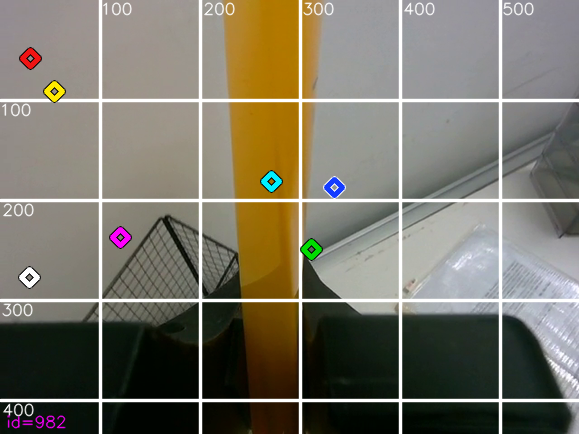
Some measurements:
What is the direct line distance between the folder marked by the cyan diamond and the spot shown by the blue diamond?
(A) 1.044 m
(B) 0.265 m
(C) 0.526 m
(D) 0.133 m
C
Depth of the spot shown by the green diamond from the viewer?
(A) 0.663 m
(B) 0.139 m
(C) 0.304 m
A
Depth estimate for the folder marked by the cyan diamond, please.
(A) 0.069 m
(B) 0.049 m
A
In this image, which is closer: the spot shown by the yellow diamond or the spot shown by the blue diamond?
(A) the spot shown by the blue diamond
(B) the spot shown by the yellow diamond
B
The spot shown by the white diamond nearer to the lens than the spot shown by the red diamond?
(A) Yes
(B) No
B
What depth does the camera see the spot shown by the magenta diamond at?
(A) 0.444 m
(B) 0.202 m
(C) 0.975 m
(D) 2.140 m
A
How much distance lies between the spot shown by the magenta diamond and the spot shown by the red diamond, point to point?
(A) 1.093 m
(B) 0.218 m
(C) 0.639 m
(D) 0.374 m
B
